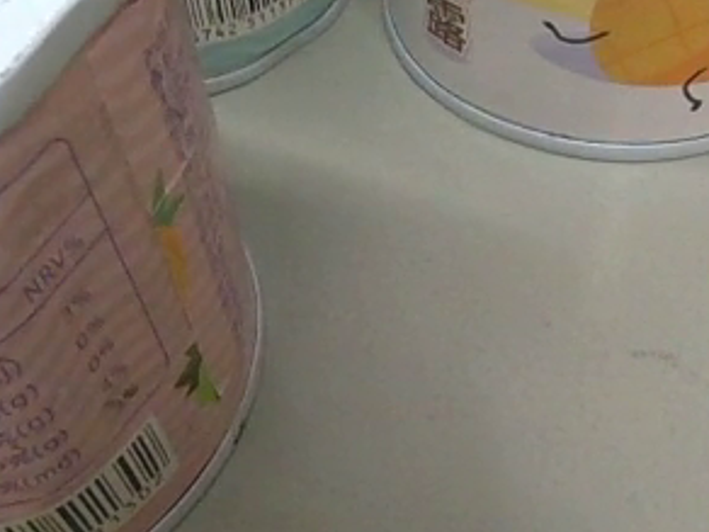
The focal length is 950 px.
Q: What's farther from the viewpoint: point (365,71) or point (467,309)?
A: Point (365,71) is farther.
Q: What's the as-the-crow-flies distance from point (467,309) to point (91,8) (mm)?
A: Best guess: 68 mm.
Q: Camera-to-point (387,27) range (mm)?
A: The camera is 156 mm from point (387,27).
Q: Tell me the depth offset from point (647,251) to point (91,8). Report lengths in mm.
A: Looks like -58 mm.
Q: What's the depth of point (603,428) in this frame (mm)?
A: About 111 mm.
